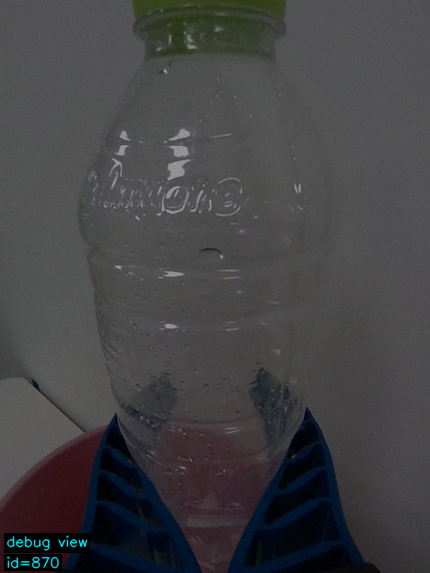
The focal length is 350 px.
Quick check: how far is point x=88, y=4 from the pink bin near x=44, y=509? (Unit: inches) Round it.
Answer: 16
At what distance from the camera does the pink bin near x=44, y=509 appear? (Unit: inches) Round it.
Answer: 9
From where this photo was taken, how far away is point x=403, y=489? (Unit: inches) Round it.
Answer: 12
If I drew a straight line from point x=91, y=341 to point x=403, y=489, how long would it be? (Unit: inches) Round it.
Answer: 15
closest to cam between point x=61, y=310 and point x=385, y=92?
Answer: point x=385, y=92
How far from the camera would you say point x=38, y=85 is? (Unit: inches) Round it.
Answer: 15
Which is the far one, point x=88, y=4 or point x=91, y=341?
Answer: point x=91, y=341
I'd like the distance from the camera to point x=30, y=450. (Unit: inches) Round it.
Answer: 20
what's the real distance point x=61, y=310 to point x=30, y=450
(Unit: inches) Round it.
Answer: 8
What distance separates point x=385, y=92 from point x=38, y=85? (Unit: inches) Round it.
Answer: 14
